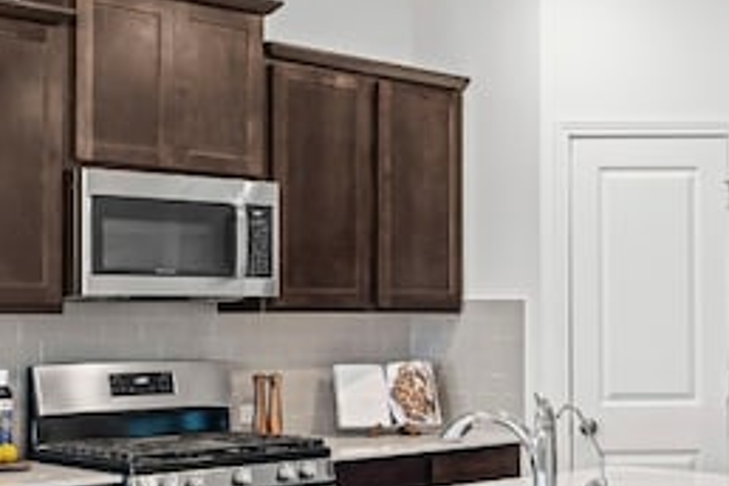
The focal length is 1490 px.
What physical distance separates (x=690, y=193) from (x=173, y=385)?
7.01ft

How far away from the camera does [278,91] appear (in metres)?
5.48

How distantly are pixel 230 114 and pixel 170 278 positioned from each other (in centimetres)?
61

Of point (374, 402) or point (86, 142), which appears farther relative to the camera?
point (374, 402)

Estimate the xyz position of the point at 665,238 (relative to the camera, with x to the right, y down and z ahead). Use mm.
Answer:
(1194, -19, 5831)

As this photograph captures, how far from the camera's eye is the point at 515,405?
5.88 meters

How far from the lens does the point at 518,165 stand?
5.97 metres

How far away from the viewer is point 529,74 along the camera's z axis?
5933 mm

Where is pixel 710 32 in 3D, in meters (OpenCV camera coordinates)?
(1.37, -0.84, 5.83)

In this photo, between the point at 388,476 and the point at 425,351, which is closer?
the point at 388,476

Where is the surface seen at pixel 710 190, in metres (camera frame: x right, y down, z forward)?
(1.37, -0.21, 5.81)

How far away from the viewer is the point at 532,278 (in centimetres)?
588

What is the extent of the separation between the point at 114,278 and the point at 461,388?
1760mm

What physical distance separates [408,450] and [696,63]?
1.93 m

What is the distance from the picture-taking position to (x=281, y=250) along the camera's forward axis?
547 cm

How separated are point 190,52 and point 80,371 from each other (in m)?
1.13

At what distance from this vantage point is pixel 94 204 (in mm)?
4865

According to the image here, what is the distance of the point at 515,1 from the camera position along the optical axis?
236 inches

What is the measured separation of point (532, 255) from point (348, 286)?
0.76 metres

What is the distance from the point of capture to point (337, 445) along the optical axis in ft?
18.2
